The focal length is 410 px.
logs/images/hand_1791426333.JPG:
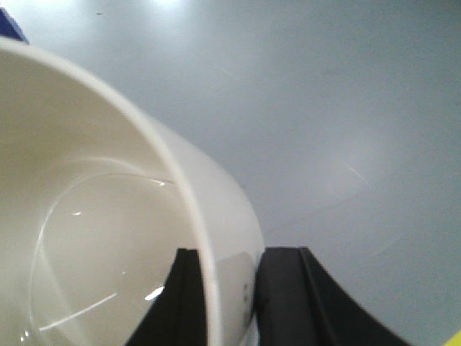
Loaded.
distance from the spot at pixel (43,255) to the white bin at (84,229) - 2.0 cm
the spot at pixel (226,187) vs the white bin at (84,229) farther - the white bin at (84,229)
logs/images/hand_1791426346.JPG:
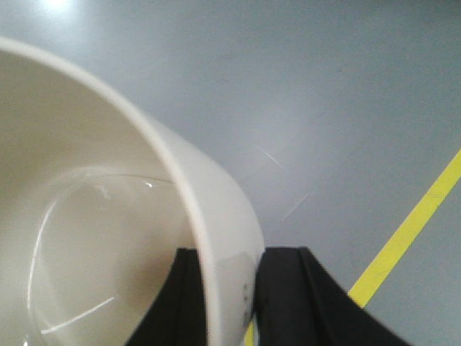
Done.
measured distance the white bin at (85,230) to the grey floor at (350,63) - 168.0 cm
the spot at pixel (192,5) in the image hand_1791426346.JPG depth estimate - 211.4 cm
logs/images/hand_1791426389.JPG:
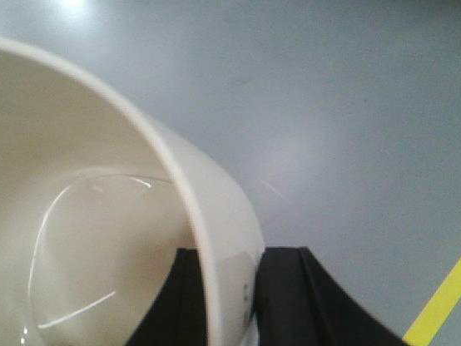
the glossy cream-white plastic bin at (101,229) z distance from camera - 17.9 cm
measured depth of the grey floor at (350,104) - 151.4 cm
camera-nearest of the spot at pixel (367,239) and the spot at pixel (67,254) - the spot at pixel (67,254)
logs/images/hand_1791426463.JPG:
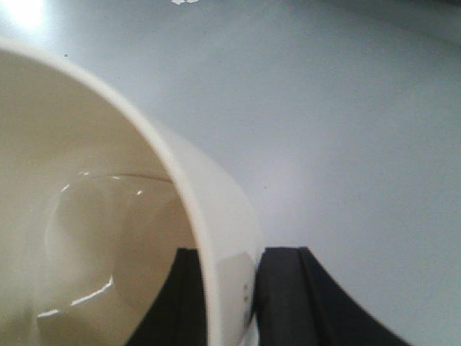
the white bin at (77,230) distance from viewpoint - 17.1 cm
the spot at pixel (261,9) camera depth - 200.4 cm
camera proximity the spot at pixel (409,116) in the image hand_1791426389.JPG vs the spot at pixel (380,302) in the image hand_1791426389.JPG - the spot at pixel (380,302) in the image hand_1791426389.JPG
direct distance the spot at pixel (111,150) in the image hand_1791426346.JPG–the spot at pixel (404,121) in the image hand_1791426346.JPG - 146.0 cm
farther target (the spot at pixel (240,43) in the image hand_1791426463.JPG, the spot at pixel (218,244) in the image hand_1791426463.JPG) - the spot at pixel (240,43) in the image hand_1791426463.JPG
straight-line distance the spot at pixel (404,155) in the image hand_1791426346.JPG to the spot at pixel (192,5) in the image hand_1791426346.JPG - 134.2 cm
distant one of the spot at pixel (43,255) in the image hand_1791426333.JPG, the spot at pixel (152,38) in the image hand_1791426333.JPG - the spot at pixel (152,38) in the image hand_1791426333.JPG
